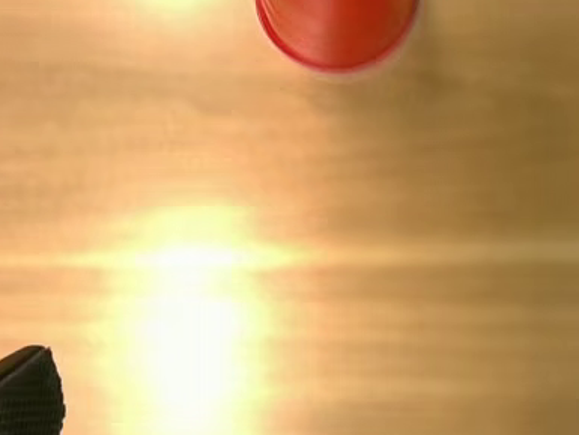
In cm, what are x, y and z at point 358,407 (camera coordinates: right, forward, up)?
(4.0, 34.3, -10.9)

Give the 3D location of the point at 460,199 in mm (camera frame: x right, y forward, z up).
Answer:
(98, 332, 10)

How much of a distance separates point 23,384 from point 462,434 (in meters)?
0.313

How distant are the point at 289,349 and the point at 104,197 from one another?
136 mm

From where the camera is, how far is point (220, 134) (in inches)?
13.26

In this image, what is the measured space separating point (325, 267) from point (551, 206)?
13.5 centimetres

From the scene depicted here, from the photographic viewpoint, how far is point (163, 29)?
0.334 metres

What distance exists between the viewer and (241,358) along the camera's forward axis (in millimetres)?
344

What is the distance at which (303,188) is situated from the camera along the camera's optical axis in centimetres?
33.6

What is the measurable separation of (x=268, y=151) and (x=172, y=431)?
0.169 meters

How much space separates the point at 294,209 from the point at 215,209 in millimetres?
44

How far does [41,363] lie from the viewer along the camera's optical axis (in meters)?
0.082

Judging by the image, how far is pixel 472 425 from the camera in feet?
1.117

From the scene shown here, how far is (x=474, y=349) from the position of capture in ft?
1.107

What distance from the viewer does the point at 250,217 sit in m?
0.339

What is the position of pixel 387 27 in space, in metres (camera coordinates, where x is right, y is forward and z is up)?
(0.049, 0.288, 0.096)

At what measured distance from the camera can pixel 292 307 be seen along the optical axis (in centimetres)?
34.1

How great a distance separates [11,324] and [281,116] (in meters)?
0.194
